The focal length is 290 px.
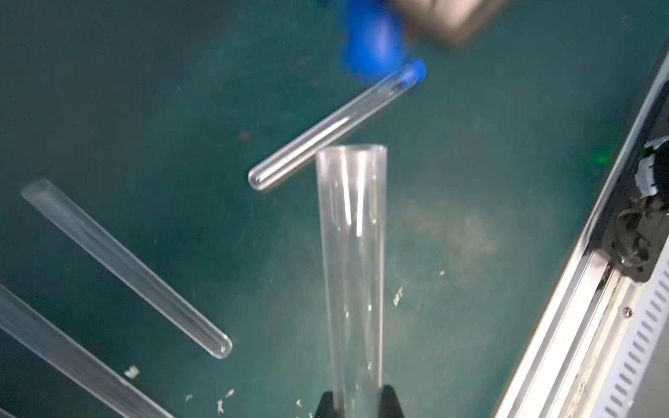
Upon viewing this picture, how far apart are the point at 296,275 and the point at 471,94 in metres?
0.208

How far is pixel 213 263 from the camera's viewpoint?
20.7 cm

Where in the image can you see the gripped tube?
(352, 264)

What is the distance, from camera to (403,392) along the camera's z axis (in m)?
0.220

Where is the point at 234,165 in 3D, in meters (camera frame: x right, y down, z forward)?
(-0.071, -0.029, 0.215)

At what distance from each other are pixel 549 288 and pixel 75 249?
370 mm

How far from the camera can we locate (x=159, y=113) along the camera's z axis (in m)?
0.210

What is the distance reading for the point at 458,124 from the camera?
0.803ft

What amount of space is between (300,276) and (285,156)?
8.5 centimetres

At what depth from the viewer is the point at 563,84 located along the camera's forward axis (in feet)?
0.870

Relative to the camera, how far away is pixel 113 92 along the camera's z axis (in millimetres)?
207

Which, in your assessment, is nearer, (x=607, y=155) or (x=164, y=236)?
(x=164, y=236)

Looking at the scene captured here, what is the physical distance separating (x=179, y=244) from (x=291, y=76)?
5.49 inches

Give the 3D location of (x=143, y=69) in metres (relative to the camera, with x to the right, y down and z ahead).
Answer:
(-0.129, -0.088, 0.211)

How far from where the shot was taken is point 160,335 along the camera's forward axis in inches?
7.82

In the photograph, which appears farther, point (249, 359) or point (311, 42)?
point (311, 42)

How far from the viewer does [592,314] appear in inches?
9.89

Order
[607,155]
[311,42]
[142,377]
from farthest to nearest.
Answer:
[607,155], [311,42], [142,377]
